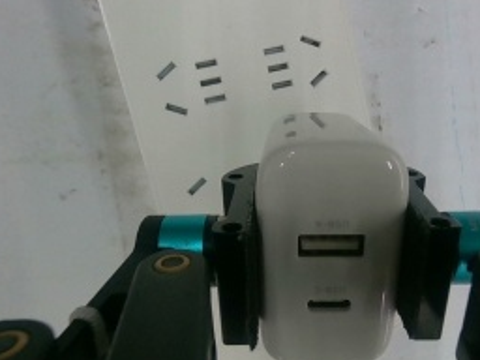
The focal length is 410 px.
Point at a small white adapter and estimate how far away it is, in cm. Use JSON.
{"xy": [332, 175], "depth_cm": 7.3}
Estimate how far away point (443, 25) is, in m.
0.191
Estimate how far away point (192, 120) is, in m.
0.147
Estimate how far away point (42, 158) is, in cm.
16.7
